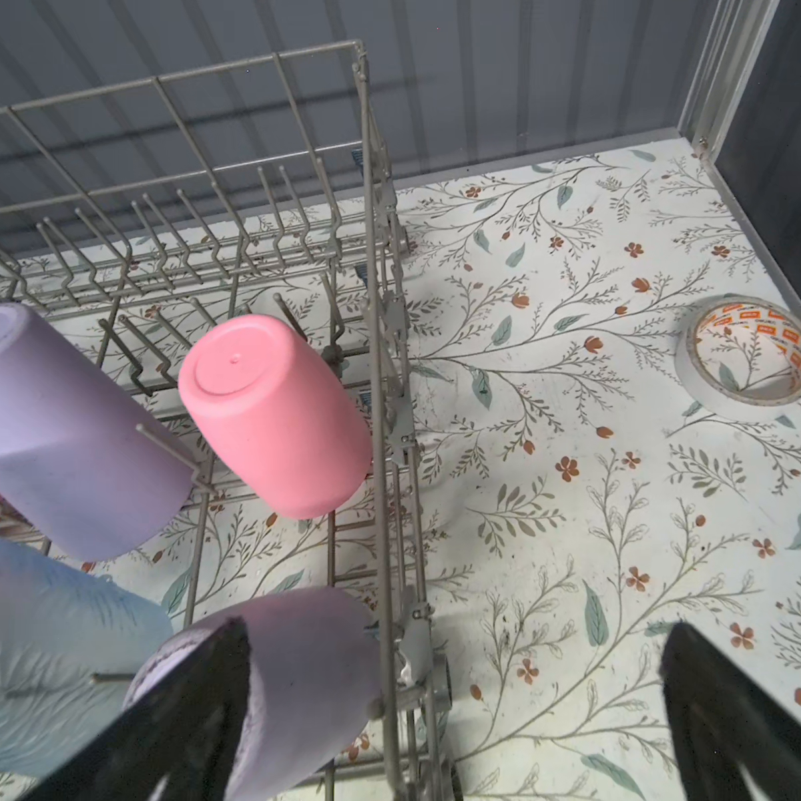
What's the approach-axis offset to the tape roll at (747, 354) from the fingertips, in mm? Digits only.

262

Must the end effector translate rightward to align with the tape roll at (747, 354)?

yes

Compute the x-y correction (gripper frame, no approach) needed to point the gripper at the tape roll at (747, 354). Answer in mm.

233 to the right, 48 down

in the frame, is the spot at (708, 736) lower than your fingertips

yes

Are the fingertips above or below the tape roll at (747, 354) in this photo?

below

